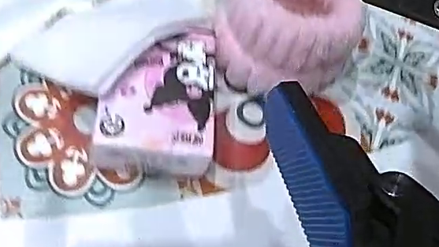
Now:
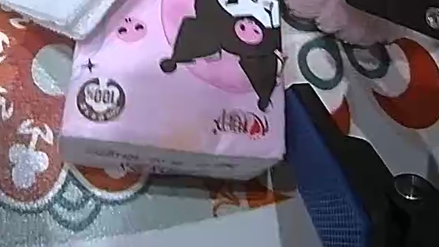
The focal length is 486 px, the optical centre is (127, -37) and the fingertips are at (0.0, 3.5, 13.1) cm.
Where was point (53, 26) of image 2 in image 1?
[85, 91]
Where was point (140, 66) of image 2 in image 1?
[133, 109]
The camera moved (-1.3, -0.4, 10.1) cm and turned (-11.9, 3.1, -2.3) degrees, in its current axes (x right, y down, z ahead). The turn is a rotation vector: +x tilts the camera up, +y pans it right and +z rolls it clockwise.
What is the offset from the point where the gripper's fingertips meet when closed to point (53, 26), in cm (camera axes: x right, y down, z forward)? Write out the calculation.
Same point in image 1: (85, 91)
Lens distortion: too large to triangulate
Depth by eye ~ 11.2 cm
Right of the camera = (x - centre x) * depth / focal length = (53 - 127) * 11.2 / 486 = -1.7 cm
Down from the camera = (y - centre y) * depth / focal length = (26 - (-37)) * 11.2 / 486 = 1.5 cm
Offset = (right, down, depth) - fingertips = (-1.7, 1.5, 11.2) - (0.0, 3.5, 13.1) = (-1.7, -2.0, -1.9) cm
Would the fingertips close on that exact spot? no
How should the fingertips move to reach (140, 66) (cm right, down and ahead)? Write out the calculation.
Same point in image 1: (133, 109)
Lens distortion: too large to triangulate
Depth by eye ~ 10.7 cm
Right of the camera = (x - centre x) * depth / focal length = (140 - 127) * 10.7 / 486 = 0.3 cm
Down from the camera = (y - centre y) * depth / focal length = (66 - (-37)) * 10.7 / 486 = 2.3 cm
Offset = (right, down, depth) - fingertips = (0.3, 2.3, 10.7) - (0.0, 3.5, 13.1) = (0.3, -1.2, -2.4) cm
Would the fingertips close on that exact spot? maybe
